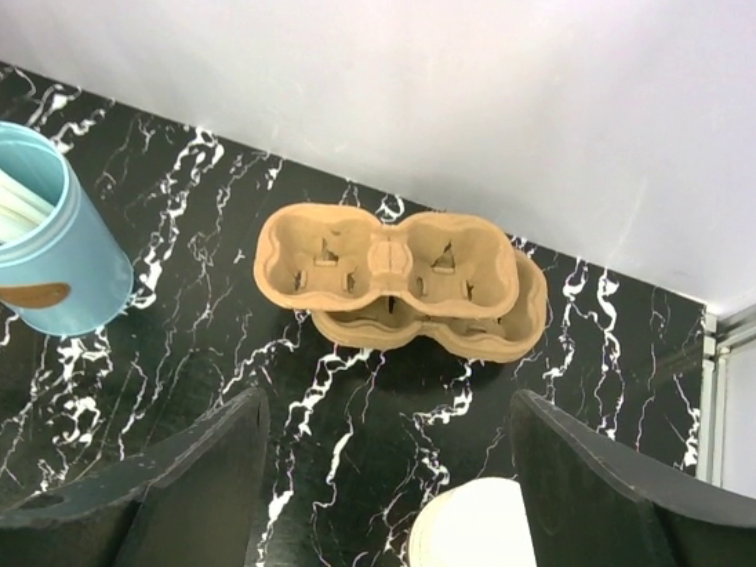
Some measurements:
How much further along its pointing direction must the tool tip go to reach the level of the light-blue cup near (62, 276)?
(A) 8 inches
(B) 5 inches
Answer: A
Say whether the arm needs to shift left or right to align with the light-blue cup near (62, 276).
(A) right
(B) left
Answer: B
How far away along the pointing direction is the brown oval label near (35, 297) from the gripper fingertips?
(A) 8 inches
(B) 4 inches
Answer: A
